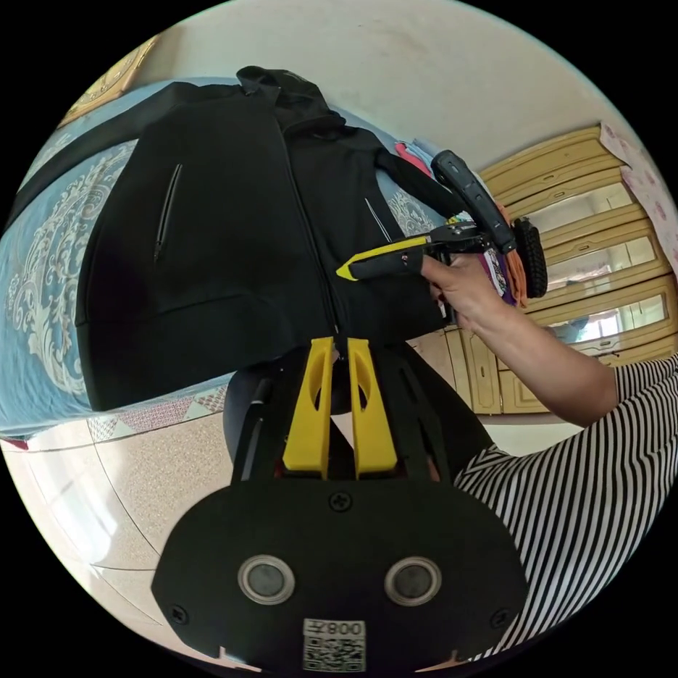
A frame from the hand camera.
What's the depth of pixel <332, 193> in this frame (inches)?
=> 11.5 inches or so.
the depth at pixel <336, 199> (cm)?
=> Roughly 29.4 centimeters.
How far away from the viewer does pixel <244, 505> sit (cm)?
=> About 4.1 centimeters.
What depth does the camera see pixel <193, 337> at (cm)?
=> I'd estimate 14.3 centimeters.
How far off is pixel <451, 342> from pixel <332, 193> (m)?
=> About 1.352 meters, straight-line.
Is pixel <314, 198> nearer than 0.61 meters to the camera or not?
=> yes
